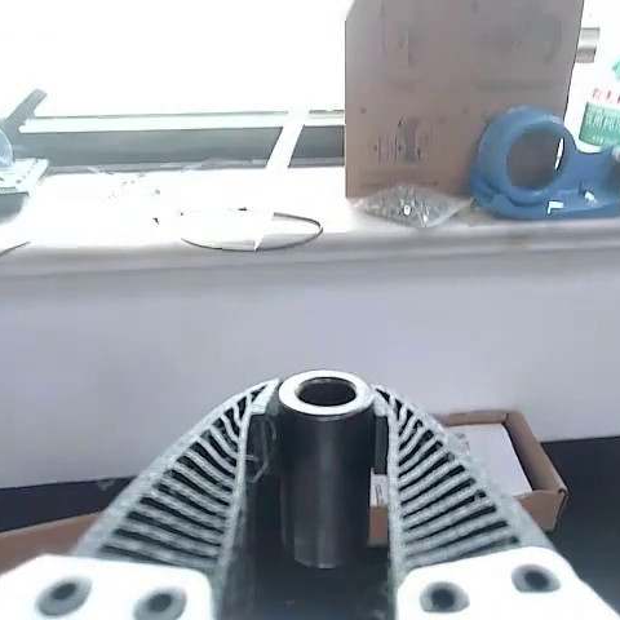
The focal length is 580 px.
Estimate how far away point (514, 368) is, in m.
0.583
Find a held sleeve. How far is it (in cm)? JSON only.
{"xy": [324, 491], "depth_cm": 12.5}
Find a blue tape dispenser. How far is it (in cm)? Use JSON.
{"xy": [552, 160], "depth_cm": 47.7}
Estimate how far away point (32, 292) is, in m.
0.490
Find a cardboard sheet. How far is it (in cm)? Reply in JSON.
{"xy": [463, 91], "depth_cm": 46.3}
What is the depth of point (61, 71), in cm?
59.2
